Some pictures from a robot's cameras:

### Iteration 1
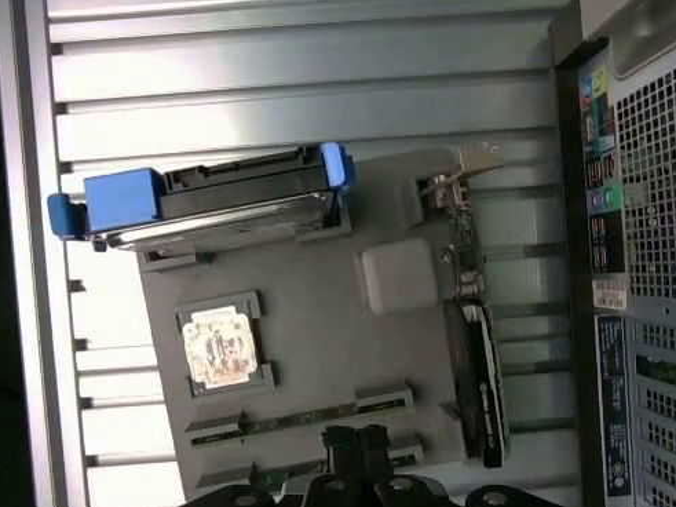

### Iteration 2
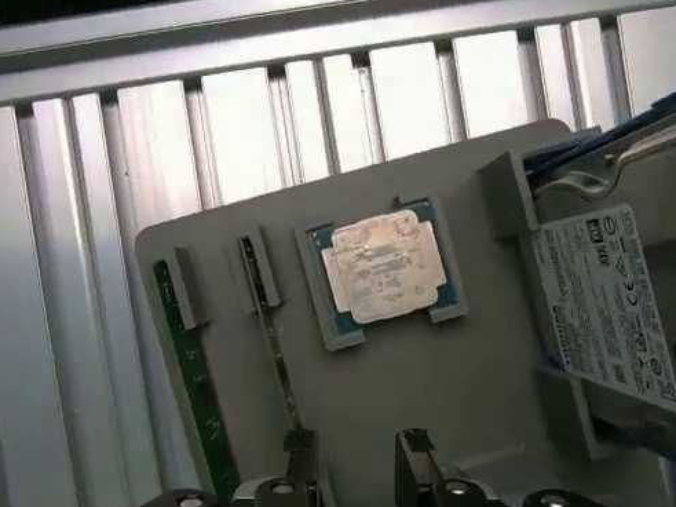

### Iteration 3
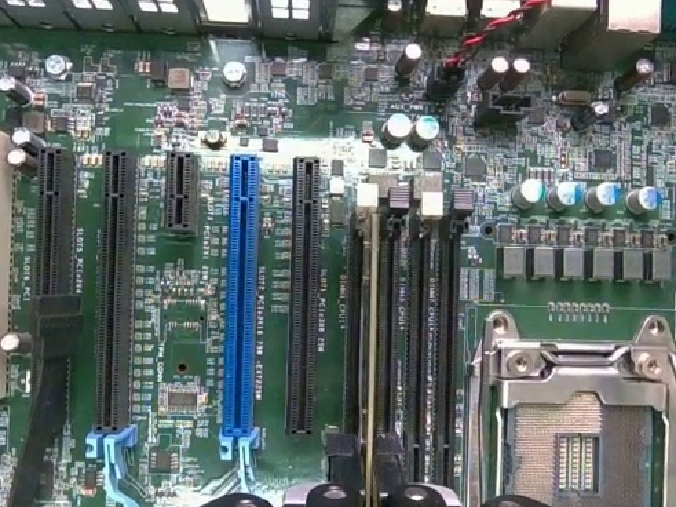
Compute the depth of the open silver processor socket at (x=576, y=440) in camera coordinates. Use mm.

185 mm

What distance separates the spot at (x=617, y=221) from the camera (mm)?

194 mm

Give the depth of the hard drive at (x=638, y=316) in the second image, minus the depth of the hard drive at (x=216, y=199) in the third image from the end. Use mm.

-48 mm

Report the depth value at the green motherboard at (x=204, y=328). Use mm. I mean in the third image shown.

180 mm

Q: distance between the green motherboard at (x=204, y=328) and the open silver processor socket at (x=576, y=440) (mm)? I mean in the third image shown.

133 mm

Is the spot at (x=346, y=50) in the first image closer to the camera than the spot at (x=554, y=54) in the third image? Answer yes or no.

no

